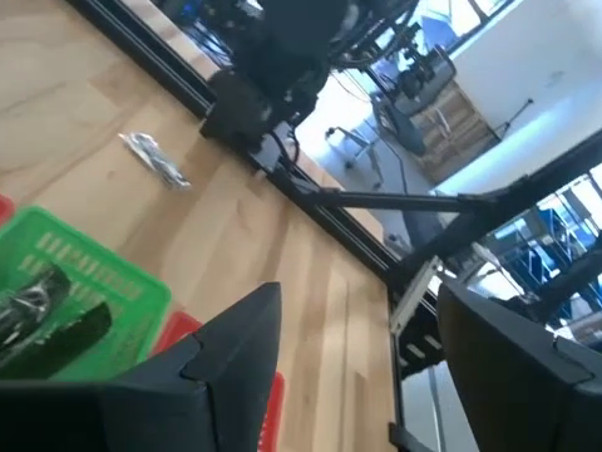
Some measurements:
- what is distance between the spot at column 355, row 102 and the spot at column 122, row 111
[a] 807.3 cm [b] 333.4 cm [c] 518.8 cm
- b
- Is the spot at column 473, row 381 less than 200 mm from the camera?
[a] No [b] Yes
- b
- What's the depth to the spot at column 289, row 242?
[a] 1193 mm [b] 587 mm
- b
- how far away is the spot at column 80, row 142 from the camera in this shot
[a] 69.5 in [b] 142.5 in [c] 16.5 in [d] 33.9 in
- c
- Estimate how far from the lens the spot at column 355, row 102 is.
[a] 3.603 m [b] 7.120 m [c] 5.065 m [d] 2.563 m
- a
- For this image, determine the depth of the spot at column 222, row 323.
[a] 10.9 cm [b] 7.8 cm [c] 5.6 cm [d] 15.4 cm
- b
